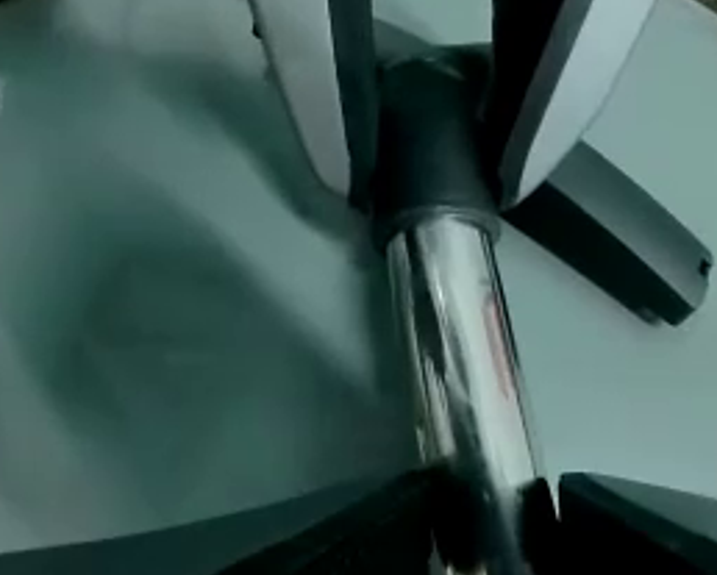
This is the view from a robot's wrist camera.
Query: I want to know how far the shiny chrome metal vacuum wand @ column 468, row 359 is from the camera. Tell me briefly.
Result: About 10.3 cm.
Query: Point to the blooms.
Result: I can't see the blooms here.
